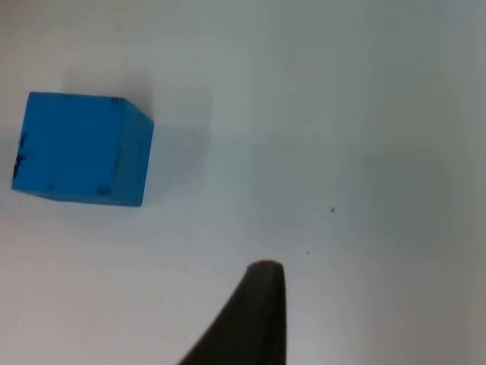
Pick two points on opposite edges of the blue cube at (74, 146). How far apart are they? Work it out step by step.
True span ≈ 6.5 cm
Edge pixels: (20, 140), (149, 156)
Span in the image = √((149 - 20)² + (156 - 140)²) = 130 px
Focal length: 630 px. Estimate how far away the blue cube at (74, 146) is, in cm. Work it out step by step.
Depth = focal length × true span / span in the image = 630 × 6.5 / 130 = 31.5 cm
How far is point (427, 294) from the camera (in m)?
0.332
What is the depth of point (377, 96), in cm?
35.8
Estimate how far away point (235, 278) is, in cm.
33.8
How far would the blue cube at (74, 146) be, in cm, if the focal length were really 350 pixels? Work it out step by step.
Depth = focal length × true span / span in the image = 350 × 6.5 / 130 = 17.5 cm
